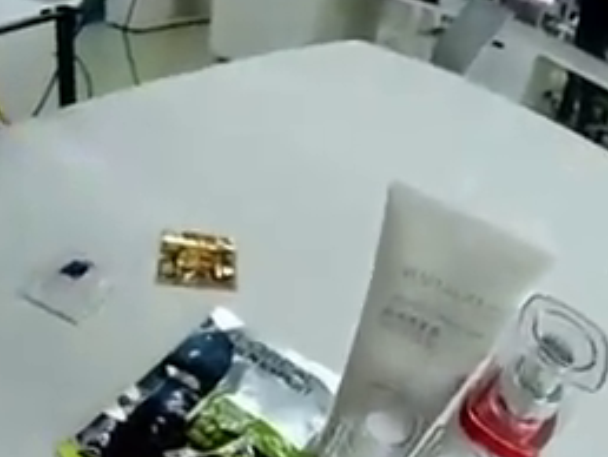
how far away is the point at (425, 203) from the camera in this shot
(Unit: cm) I'd say 16.3 cm.
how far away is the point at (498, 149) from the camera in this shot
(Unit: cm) I'd say 75.3 cm.
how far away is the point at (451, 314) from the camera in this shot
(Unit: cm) I'd say 17.1 cm.
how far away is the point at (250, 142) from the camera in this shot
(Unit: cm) I'd say 59.2 cm.
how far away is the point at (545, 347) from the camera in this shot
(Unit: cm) I'd say 15.4 cm.
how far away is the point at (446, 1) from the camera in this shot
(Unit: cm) I'd say 240.6 cm.
